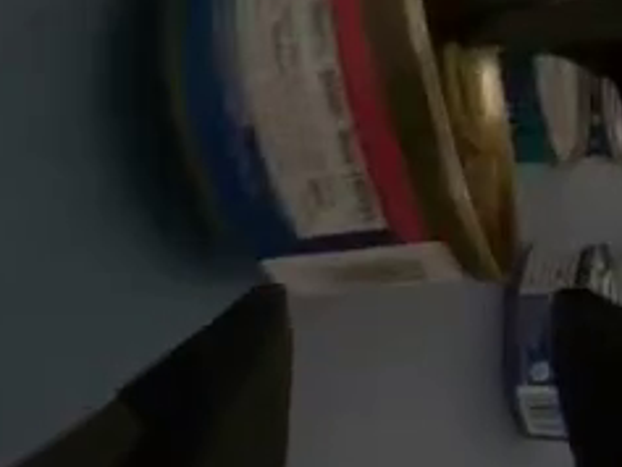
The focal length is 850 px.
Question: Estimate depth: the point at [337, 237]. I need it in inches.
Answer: 6.2

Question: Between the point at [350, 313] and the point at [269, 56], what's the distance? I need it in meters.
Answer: 0.101

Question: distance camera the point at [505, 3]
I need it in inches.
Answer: 7.3

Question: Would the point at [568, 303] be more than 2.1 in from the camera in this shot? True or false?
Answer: True.

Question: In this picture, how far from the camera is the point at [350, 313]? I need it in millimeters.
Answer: 230

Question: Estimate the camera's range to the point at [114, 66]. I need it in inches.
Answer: 6.0

